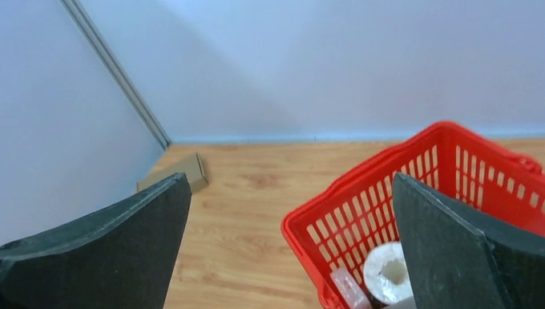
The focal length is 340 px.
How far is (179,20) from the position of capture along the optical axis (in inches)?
34.81

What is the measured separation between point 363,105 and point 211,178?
478 mm

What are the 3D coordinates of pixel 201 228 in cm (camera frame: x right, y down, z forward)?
(-17.6, 18.4, 88.0)

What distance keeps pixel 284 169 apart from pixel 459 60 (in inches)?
19.56

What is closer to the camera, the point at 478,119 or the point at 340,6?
the point at 340,6

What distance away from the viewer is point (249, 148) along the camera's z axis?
1.061 metres

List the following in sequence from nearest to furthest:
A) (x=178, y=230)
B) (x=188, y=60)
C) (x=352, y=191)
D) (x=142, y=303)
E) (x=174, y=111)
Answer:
1. (x=142, y=303)
2. (x=178, y=230)
3. (x=352, y=191)
4. (x=188, y=60)
5. (x=174, y=111)

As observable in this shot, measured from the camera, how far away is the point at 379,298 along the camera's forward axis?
0.497 meters

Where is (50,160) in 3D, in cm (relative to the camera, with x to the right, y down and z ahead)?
(-57.7, 1.6, 92.1)

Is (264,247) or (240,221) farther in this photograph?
(240,221)

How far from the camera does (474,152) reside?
1.622ft

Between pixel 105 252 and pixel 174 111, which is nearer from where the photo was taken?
pixel 105 252

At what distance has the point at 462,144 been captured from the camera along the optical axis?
20.03 inches

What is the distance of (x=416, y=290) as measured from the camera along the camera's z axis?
0.120 meters

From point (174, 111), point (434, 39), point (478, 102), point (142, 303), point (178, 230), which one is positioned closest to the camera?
point (142, 303)

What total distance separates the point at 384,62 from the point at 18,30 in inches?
34.87

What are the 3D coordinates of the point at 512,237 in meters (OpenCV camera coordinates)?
(0.054, 0.019, 0.075)

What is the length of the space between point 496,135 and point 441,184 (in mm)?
327

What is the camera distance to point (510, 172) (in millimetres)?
449

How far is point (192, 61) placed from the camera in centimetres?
96.8

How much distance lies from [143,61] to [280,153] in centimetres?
49.3

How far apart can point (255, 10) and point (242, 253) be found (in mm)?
557

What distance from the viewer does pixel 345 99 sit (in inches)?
34.61
